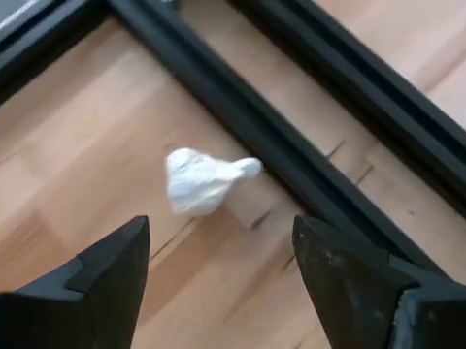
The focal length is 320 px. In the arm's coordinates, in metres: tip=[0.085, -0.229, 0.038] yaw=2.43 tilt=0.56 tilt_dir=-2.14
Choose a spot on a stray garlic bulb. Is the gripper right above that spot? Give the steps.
Stray garlic bulb: at (202, 179)
Where the gripper would land: (228, 231)
Offset right in the image ≈ -0.012 m
Offset up in the image ≈ 0.021 m
Image right, in the arm's axes = (cos(yaw), sin(yaw)) = (cos(2.43), sin(2.43)) = (-0.757, 0.653)
Image up, in the arm's axes = (-sin(yaw), cos(yaw)) = (-0.653, -0.757)
Move = offset right × image right + offset up × image up = -0.012 × (-0.757, 0.653) + 0.021 × (-0.653, -0.757) = (-0.005, -0.024) m
Goal = tip + move = (0.085, -0.229) + (-0.005, -0.024) = (0.080, -0.253) m
Distance to move = √((-0.005)² + (-0.024)²) = 0.025 m
Lined up (within 0.02 m)? 0.025 ≥ 0.02, so no
